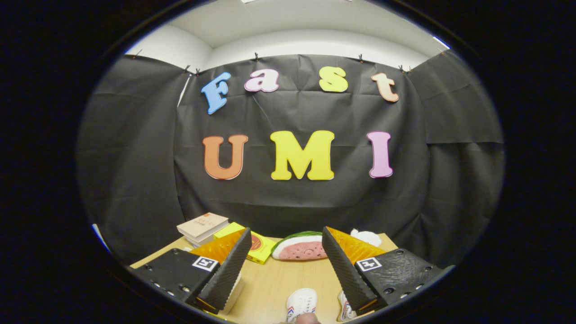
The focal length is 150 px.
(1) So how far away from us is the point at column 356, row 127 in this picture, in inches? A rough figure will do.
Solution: ~30 inches.
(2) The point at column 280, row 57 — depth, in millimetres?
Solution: ~794 millimetres.
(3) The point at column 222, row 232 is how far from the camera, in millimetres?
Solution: ~545 millimetres.
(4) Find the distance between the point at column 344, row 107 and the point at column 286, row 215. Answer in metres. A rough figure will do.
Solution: ~0.82 metres.
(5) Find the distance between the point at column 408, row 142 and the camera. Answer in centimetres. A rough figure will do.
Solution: ~70 centimetres.
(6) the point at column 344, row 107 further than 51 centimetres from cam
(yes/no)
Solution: Yes.
